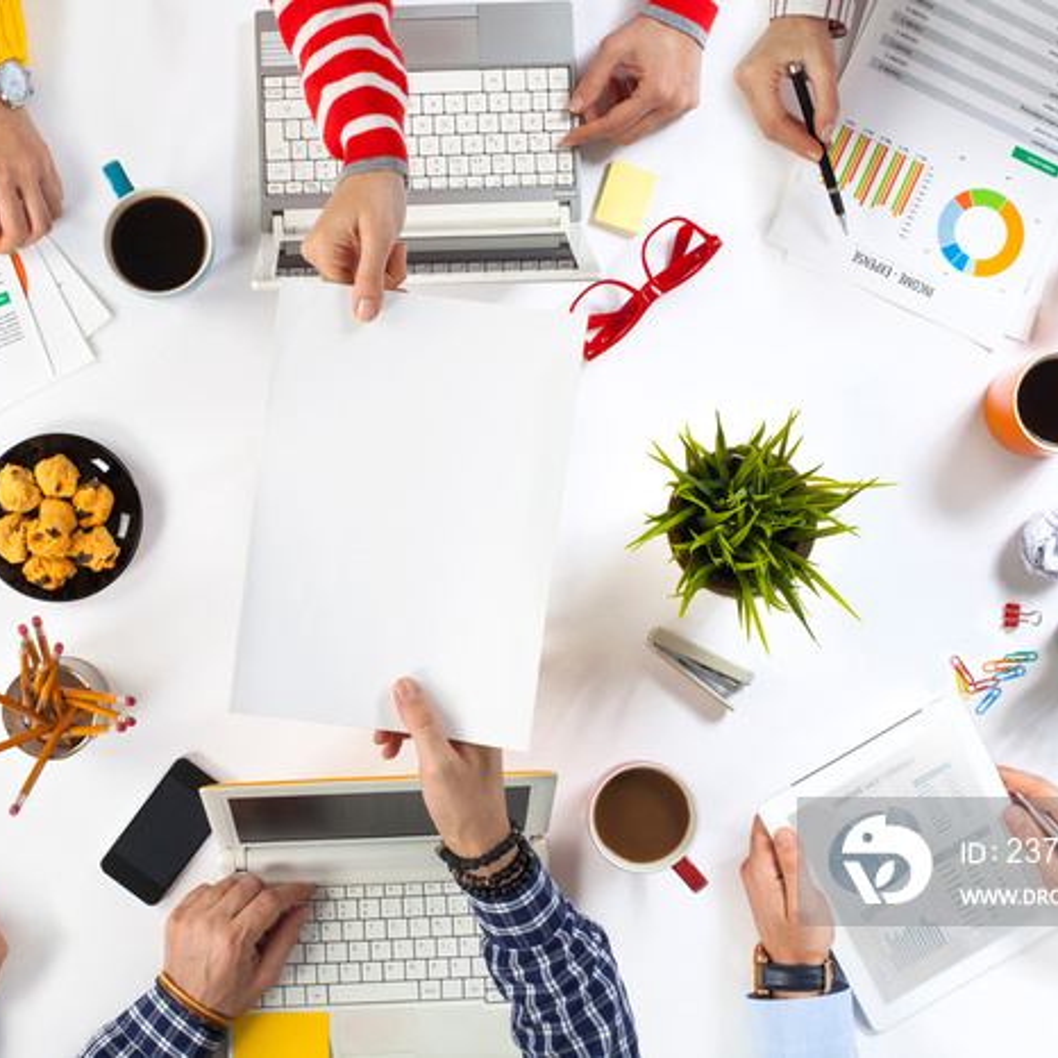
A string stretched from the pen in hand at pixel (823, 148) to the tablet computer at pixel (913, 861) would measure 601 mm.
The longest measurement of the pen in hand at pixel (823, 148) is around 147 mm.
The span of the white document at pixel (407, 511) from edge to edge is 205 mm.
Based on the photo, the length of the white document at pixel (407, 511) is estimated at 297 mm.
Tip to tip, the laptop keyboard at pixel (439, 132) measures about 257 mm.
